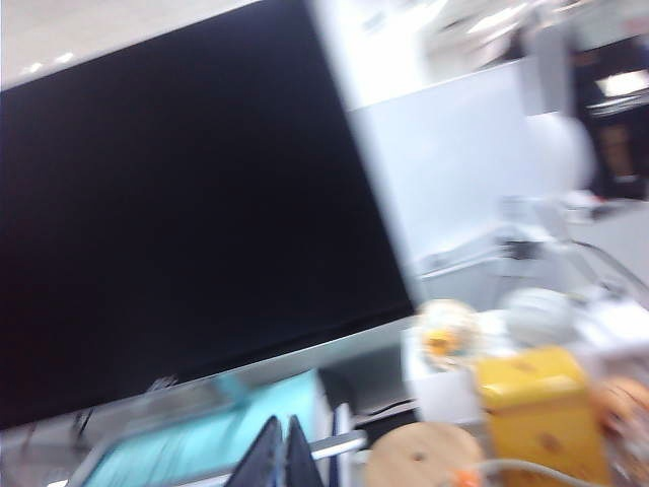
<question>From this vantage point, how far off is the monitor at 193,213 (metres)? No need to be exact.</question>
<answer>Approx. 0.42 m</answer>
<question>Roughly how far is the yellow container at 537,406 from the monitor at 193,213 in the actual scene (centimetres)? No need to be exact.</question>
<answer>Approx. 33 cm</answer>
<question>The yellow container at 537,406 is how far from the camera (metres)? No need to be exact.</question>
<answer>Approx. 0.37 m</answer>
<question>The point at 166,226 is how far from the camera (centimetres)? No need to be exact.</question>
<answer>Approx. 42 cm</answer>
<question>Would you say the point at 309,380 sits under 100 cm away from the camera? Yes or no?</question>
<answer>Yes</answer>
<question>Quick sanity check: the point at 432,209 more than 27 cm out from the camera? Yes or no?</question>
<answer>Yes</answer>
